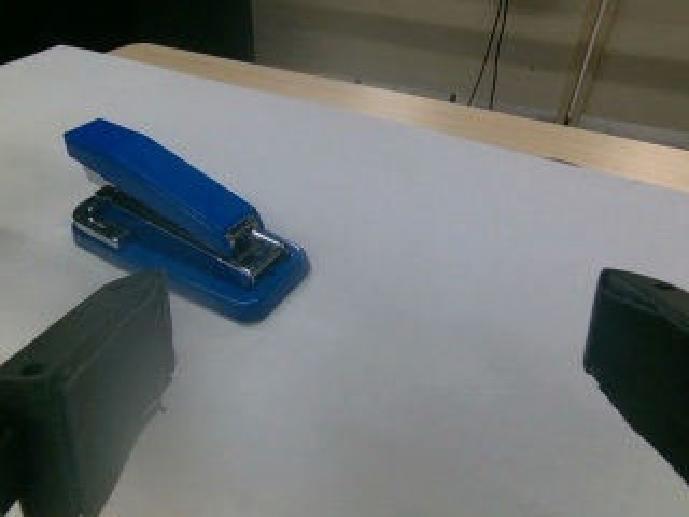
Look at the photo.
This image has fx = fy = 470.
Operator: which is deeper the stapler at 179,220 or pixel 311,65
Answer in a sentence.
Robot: Comparing pixel 311,65 and the stapler at 179,220, the more distant object is pixel 311,65.
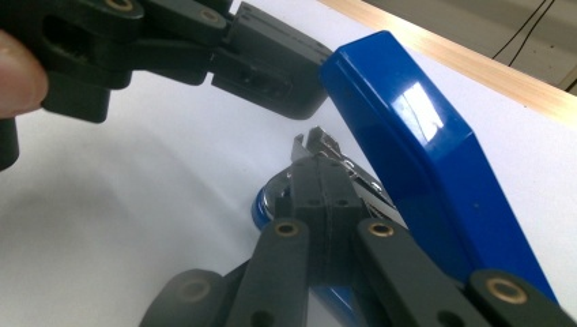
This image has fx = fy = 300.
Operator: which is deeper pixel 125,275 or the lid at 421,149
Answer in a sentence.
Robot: Comparing the lid at 421,149 and pixel 125,275, the more distant object is pixel 125,275.
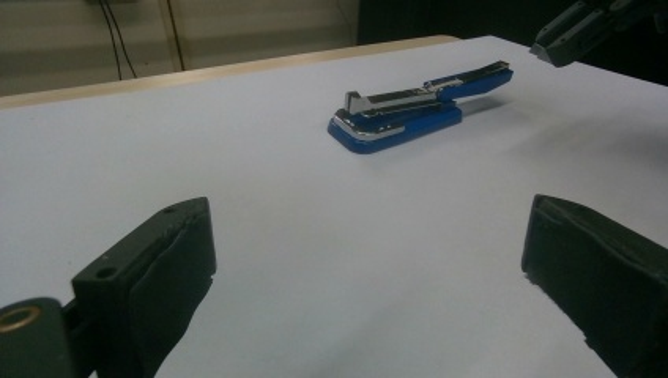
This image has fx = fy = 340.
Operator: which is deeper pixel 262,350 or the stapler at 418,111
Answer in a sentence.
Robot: Comparing the stapler at 418,111 and pixel 262,350, the more distant object is the stapler at 418,111.
